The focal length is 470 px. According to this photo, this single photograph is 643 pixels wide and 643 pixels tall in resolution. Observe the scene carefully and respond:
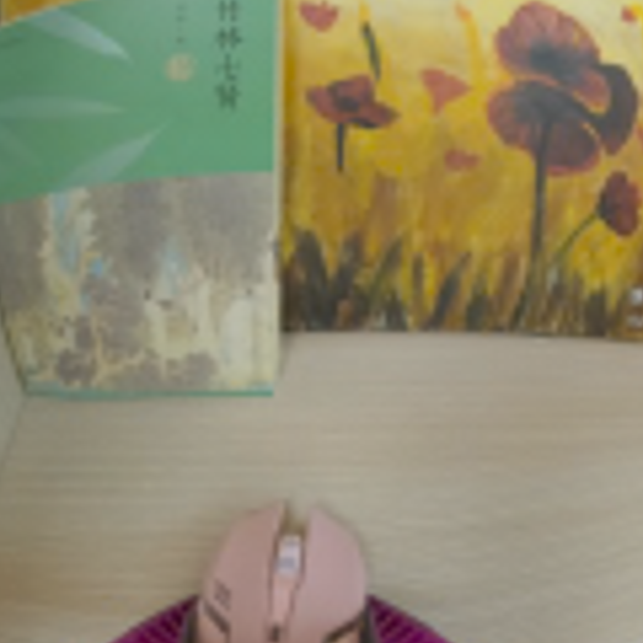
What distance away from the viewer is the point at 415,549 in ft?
0.66

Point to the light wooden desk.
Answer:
(533, 468)

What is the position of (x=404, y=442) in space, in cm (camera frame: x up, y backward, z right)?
(-6.5, -25.1, 4.7)

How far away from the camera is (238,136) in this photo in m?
0.21

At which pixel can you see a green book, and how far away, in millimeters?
(115, 190), 214 millimeters

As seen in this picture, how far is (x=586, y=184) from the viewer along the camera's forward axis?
0.891 feet

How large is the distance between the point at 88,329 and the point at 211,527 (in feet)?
0.43

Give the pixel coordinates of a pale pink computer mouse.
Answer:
(281, 629)

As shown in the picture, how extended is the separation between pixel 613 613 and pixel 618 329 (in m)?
0.23

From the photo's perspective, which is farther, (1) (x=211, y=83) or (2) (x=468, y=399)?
(2) (x=468, y=399)

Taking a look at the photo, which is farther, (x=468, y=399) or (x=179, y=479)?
(x=468, y=399)

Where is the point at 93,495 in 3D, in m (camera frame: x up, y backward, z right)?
(-0.087, -0.211, -0.119)

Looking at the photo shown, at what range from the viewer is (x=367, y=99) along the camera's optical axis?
0.25 meters

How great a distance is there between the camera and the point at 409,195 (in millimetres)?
273

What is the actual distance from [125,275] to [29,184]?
0.250 ft

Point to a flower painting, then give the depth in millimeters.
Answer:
(425,83), 243 millimeters

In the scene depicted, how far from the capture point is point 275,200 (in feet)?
0.75

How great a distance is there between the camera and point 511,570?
19.1cm

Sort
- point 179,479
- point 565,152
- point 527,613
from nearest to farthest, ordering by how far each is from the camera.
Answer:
point 527,613 → point 179,479 → point 565,152

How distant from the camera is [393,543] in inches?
7.95

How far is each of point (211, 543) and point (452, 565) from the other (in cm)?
11.6
